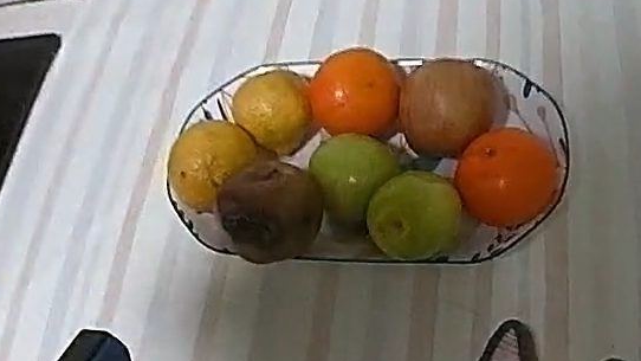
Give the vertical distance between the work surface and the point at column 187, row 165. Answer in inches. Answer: 2.4
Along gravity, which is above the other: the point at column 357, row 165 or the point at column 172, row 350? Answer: point at column 357, row 165
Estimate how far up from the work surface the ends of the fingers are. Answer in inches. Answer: 12.0
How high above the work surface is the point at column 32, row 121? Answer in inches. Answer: 0.0
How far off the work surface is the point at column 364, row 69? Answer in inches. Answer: 2.4
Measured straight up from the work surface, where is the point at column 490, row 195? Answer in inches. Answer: 1.9
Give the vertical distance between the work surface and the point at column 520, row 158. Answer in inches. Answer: 2.3
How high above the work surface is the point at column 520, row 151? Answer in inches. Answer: 2.3
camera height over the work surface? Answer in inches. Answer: 16.9
